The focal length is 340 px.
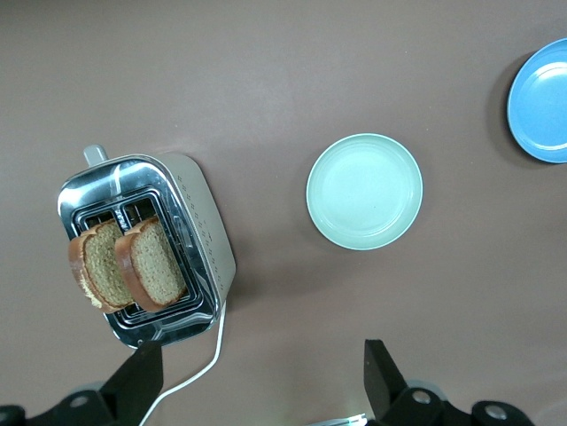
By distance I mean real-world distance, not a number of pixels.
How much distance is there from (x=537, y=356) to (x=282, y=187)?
602mm

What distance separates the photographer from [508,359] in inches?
26.42

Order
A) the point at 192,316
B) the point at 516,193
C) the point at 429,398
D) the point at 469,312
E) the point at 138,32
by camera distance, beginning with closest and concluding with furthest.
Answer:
the point at 429,398, the point at 192,316, the point at 138,32, the point at 516,193, the point at 469,312

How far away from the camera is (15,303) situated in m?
0.630

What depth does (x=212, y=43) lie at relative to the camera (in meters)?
0.552

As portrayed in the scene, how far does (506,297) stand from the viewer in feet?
2.119

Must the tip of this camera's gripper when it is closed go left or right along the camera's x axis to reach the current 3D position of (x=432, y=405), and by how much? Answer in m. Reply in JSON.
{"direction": "right", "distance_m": 0.053}

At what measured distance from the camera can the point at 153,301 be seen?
1.302 feet

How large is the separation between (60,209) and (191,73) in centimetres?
29.4

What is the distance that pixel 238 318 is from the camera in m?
0.644

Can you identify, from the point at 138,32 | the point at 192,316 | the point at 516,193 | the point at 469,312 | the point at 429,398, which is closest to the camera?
the point at 429,398

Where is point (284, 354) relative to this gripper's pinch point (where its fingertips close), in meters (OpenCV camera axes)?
(0.007, 0.203, 0.496)

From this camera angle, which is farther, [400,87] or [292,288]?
[292,288]

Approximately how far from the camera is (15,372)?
2.154 feet

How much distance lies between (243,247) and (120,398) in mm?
504

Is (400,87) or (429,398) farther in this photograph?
(400,87)

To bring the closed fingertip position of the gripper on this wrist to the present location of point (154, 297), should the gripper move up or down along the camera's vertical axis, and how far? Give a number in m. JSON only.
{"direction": "down", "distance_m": 0.032}

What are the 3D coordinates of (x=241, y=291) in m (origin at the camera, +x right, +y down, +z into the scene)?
(-0.083, 0.138, 0.634)

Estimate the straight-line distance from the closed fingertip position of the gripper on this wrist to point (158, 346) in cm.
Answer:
4.8

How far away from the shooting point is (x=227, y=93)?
567mm

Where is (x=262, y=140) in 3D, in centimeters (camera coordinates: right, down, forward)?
(-4.0, -12.9, 58.3)

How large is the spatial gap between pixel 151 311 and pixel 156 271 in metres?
0.047

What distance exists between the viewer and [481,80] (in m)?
0.570

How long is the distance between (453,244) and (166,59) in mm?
589

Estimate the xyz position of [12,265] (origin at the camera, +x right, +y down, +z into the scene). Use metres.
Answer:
(-0.496, 0.089, 0.617)

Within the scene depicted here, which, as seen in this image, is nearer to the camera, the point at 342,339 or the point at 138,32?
the point at 138,32

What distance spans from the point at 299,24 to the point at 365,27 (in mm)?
106
